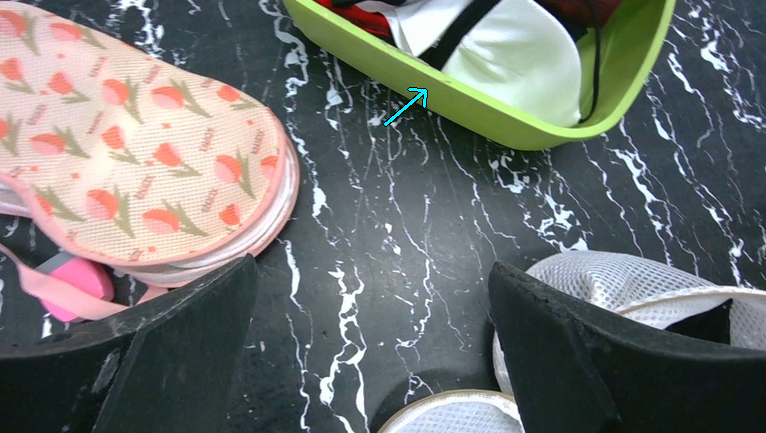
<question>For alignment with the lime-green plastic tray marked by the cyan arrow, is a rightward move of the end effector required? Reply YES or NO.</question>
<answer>YES</answer>
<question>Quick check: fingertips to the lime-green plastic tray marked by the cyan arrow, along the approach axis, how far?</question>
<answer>The fingertips would come level with the lime-green plastic tray marked by the cyan arrow after a forward move of 22.9 cm.</answer>
